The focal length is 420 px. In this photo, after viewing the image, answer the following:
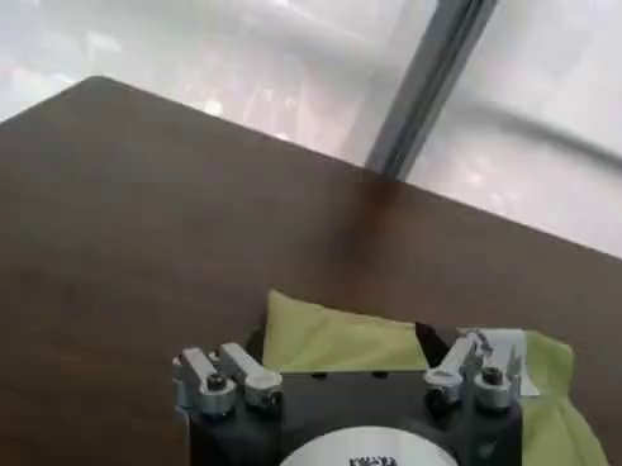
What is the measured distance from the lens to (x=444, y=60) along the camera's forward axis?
799 mm

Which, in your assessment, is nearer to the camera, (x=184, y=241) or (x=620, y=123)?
(x=184, y=241)

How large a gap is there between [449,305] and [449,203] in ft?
0.911

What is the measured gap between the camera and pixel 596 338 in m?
0.506

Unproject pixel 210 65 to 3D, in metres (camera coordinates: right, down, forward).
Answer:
(-0.194, -0.326, 0.814)

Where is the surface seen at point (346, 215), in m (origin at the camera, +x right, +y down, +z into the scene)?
(0.047, -0.023, 0.555)

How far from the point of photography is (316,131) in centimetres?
87.8

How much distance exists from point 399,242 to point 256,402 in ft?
1.435

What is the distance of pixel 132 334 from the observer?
0.311 m

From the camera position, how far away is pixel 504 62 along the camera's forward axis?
0.792 m

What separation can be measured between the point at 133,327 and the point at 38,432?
0.090 m

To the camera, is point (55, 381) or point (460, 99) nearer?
point (55, 381)

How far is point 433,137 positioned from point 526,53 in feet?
0.743

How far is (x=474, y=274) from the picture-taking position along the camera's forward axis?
538 mm

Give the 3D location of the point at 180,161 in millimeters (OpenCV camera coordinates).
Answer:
(-165, -91, 533)

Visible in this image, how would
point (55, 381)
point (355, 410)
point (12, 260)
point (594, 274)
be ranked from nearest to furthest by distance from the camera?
point (355, 410) → point (55, 381) → point (12, 260) → point (594, 274)

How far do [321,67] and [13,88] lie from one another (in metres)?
0.618

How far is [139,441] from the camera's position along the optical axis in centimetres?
25.2

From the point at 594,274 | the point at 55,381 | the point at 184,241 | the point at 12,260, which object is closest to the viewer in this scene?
the point at 55,381

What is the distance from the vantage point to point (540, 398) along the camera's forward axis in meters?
0.354

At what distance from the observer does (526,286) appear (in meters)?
0.554

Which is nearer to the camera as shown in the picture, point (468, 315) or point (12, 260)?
point (12, 260)

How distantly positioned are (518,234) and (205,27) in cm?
67.1
